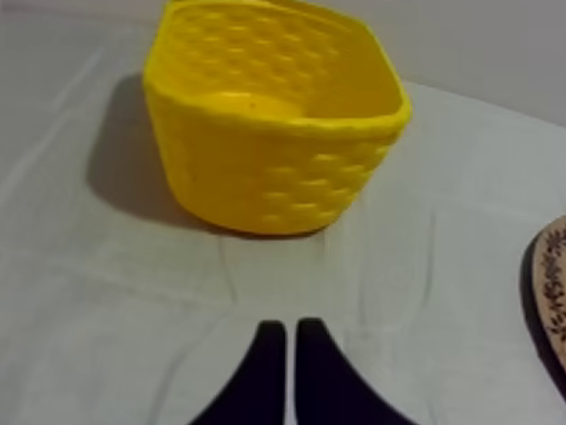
[request] Less than 1000 millimetres from the camera: is that where the spot at column 157, row 222 is?
[1] Yes
[2] No
[reply] [1] Yes
[request] How far into the scene is the spot at column 258, row 266, counting from the camera?
[1] 388 millimetres
[2] 274 millimetres
[reply] [1] 388 millimetres
[request] Which is closer to where the photo was taken from, the spot at column 32, row 191 or the spot at column 72, row 114?
[1] the spot at column 32, row 191
[2] the spot at column 72, row 114
[reply] [1] the spot at column 32, row 191
[request] In the actual world, the spot at column 187, row 125 is how far from the spot at column 240, row 287?
[1] 189 millimetres
[2] 117 millimetres
[reply] [2] 117 millimetres
[request] Along the viewing direction, how far away is the spot at column 433, row 144?
[1] 269 millimetres
[2] 579 millimetres
[reply] [2] 579 millimetres
[request] Find the distance between the spot at column 187, row 125 and the camera.
[1] 171 millimetres
[2] 343 millimetres
[reply] [2] 343 millimetres
